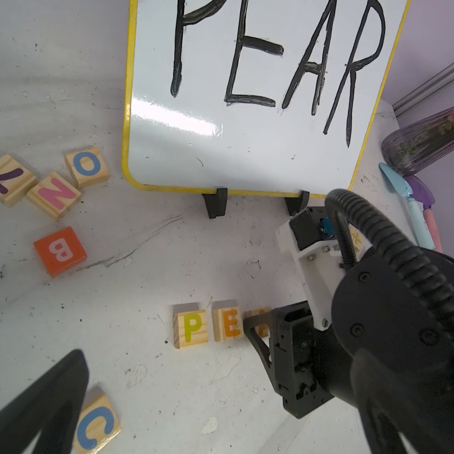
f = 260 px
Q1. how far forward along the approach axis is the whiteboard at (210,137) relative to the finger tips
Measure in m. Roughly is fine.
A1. 0.23 meters.

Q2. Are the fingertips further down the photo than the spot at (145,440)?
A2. No.

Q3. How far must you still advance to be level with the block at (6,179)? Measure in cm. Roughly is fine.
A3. That'd be 14 centimeters.

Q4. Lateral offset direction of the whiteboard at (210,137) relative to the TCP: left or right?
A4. Left for the whiteboard at (210,137).

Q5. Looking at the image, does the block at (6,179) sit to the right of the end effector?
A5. no

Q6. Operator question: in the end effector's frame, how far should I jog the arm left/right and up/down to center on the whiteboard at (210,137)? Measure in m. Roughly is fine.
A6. The gripper should go 0.01 meters to the left and 0.03 meters up.

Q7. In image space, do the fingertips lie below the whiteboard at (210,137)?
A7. Yes.

